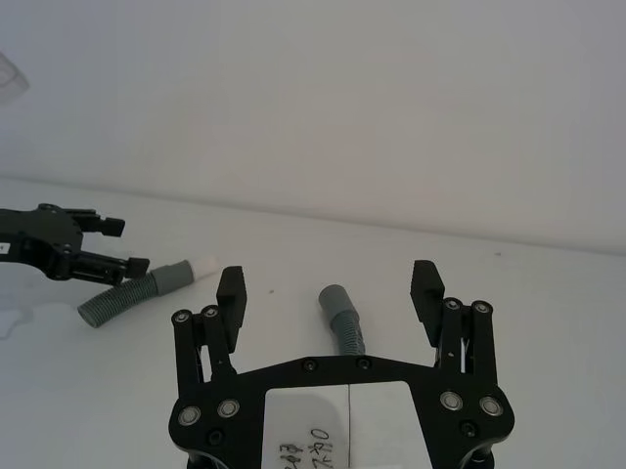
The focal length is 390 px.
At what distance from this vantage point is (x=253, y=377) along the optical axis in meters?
0.117

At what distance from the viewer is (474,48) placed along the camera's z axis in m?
0.367

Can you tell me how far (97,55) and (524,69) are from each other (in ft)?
1.510

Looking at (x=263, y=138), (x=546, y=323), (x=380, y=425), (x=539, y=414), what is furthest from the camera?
(x=263, y=138)

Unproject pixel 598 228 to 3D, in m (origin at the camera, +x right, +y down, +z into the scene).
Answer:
(0.335, -0.008, 0.450)

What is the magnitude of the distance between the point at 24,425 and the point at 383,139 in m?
0.405

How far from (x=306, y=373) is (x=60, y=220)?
28.7 cm

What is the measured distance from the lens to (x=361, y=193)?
48.1cm

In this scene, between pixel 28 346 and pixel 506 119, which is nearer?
pixel 28 346

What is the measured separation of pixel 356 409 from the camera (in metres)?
0.108

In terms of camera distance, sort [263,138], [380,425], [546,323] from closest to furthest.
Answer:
[380,425] < [546,323] < [263,138]

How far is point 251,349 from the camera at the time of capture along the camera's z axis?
0.324 meters

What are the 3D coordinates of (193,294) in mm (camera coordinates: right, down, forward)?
(-119, 59, 375)

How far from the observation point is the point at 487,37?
36.0 cm

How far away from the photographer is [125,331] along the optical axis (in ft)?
1.093

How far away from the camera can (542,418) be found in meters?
0.284

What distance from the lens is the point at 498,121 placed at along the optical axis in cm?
40.2

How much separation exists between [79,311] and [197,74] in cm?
27.6

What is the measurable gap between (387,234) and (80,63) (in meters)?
0.416

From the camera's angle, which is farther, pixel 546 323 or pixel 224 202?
pixel 224 202

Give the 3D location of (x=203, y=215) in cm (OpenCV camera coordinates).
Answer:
(-14.3, -2.5, 49.4)

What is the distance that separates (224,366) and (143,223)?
1.309 ft

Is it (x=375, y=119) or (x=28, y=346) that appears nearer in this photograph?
(x=28, y=346)
